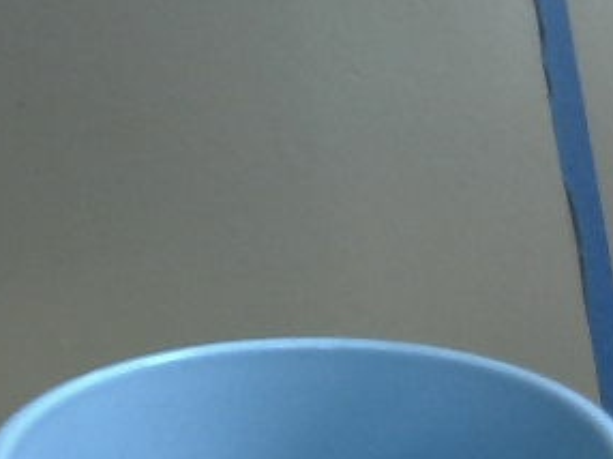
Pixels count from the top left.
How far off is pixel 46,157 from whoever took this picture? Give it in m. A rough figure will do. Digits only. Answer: 0.21
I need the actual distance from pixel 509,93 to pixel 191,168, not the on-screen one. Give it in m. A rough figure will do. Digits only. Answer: 0.08
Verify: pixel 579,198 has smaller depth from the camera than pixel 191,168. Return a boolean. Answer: false
